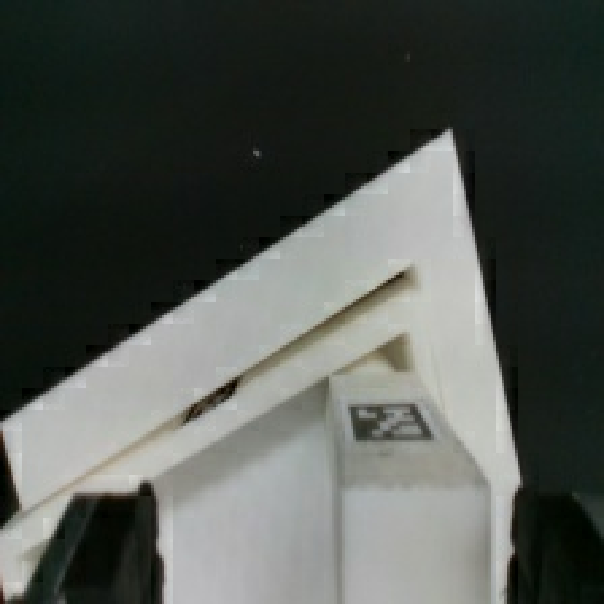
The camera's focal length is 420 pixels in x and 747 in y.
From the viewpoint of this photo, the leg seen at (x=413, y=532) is 89 millimeters away.
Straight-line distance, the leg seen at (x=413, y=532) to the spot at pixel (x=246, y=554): 106 millimeters.
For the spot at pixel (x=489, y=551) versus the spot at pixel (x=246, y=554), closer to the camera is the spot at pixel (x=489, y=551).
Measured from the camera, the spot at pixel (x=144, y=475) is 152 millimeters away.
